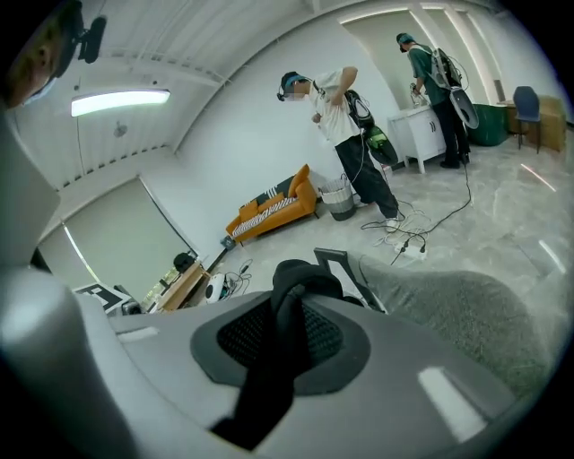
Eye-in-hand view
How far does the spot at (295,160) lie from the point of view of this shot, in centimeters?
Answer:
212.6 cm or so.
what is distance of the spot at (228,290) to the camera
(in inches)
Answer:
It's roughly 62.6 in from the lens.
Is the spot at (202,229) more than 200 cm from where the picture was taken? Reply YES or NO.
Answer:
YES.
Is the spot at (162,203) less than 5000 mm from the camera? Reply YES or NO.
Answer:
YES.
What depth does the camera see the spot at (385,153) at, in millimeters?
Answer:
I'd say 885 mm.
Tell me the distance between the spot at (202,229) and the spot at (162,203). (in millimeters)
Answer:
Just about 1012 mm.
